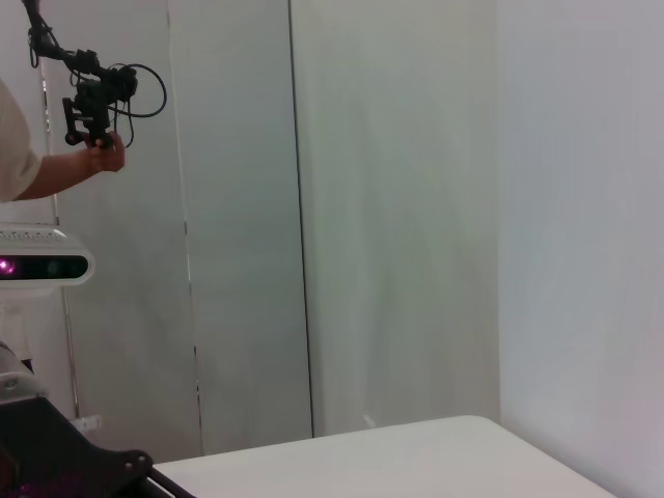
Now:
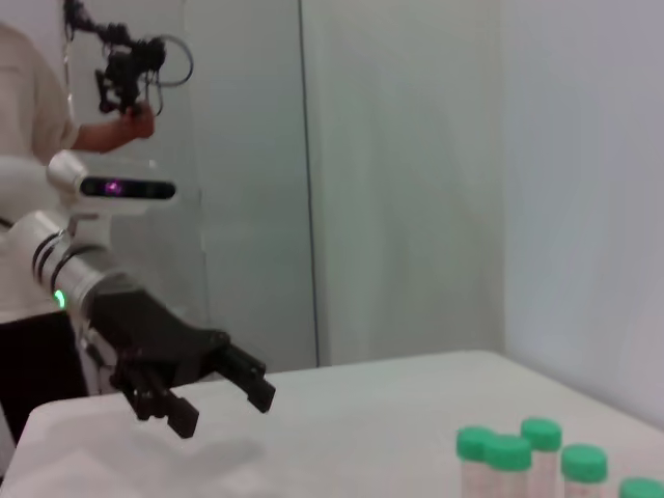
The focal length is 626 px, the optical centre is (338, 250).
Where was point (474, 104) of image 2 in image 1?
[467, 133]
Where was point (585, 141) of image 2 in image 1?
[591, 181]
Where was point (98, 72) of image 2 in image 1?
[66, 100]
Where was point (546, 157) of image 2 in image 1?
[545, 198]
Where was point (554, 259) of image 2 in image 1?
[558, 317]
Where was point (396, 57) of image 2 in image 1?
[385, 83]
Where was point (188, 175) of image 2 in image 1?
[170, 206]
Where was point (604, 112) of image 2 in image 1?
[612, 148]
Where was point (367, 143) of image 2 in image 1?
[357, 173]
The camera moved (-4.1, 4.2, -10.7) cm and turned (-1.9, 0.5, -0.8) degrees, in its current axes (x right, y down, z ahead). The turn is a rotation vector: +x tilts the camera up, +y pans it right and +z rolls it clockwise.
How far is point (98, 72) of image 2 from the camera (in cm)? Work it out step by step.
In image 1: (66, 100)
Lens distortion: small
Without the rotation = (66, 100) rotated by (1.9, -0.5, 0.8) degrees = (59, 73)
Disparity in x = 59 - 98 = -39 px
Pixels from centre = 59 - 338 = -279 px
Depth = (focal length × move right - pixels from centre × move ahead) / disparity = (626 × (-4.1) - (-279) × (-10.7)) / (-39) = (-2566.6 - 2985.3) / (-39) = -5551.9 / (-39) = 142.4 cm
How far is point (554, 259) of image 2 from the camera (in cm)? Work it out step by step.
In image 1: (558, 317)
Lens distortion: small
Without the rotation = (558, 317) rotated by (1.9, -0.5, 0.8) degrees = (550, 299)
Disparity in y = 299 - 259 = 40 px
Pixels from centre = 299 - 250 = 49 px
Depth = (focal length × move down - pixels from centre × move ahead) / disparity = (626 × 4.2 - 49 × (-10.7)) / 40 = (2629.2 - (-524.3)) / 40 = 3153.5 / 40 = 78.8 cm
